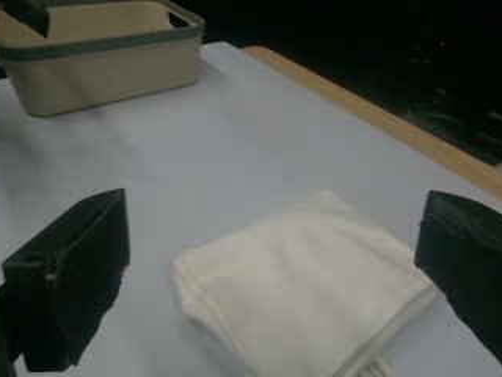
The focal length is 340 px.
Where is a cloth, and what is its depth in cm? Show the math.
Pixel: (314, 286)
Opposite edges: (244, 228), (374, 358)
Span in pixels = √((374 - 244)² + (358 - 228)²) = 184 px
True span ≈ 12.7 cm
Depth = focal length · true span / span in pixels = 340 · 12.7 / 184 = 23.5 cm
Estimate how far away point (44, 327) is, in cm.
6.1
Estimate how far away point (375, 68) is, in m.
1.53
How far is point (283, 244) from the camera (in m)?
0.27
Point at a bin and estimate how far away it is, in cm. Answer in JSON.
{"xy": [98, 51], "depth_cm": 40.2}
